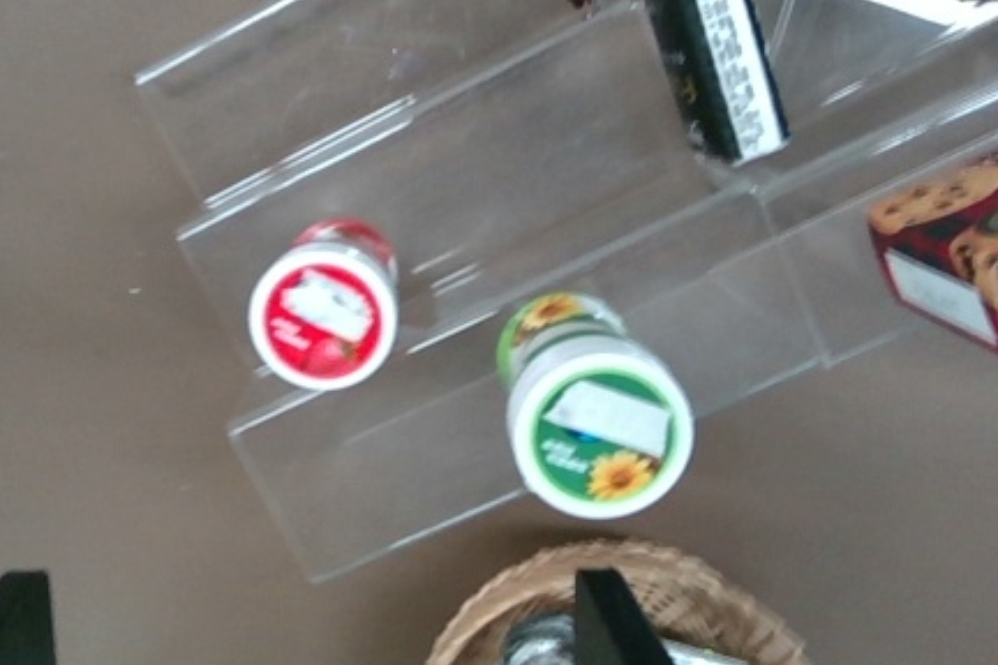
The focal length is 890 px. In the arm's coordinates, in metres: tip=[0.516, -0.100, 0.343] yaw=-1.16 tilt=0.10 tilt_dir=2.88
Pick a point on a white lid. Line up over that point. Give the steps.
White lid: at (324, 305)
Spot straight below the gripper: (378, 316)
Error right in the image ~ -0.020 m
Error up in the image ~ 0.004 m
Image right, in the arm's axes = (cos(yaw), sin(yaw)) = (cos(-1.16), sin(-1.16)) = (0.399, -0.917)
Image up, in the arm's axes = (-sin(yaw), cos(yaw)) = (0.917, 0.399)
Move = error right * image right + error up * image up = -0.020 * (0.399, -0.917) + 0.004 * (0.917, 0.399) = (-0.004, 0.020) m
Target = tip + move = (0.516, -0.100) + (-0.004, 0.020) = (0.512, -0.080) m
Length of the move = sqrt((-0.004)**2 + 0.020**2) = 0.02040 m
Lined up already (within 0.02 m)? 0.02040 >= 0.02, so no
